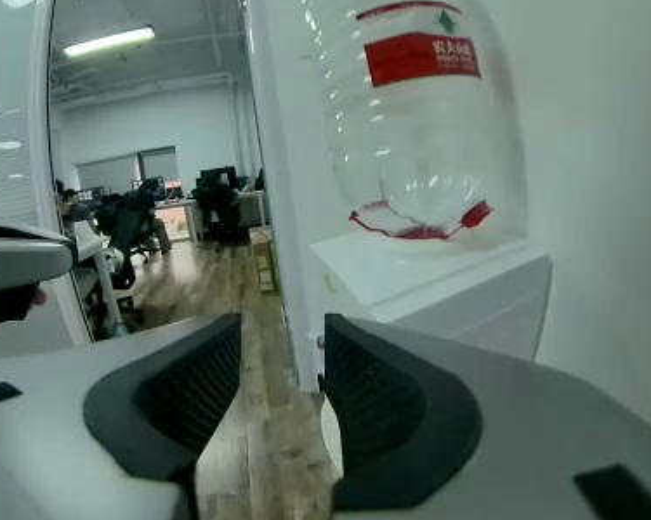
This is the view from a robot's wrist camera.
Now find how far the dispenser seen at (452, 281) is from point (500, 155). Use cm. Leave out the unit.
20

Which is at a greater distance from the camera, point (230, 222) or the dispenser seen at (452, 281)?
point (230, 222)

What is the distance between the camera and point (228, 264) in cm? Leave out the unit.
304

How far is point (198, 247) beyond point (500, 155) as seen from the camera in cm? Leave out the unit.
353

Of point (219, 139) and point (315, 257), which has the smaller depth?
point (315, 257)

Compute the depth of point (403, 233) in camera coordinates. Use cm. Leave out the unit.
39

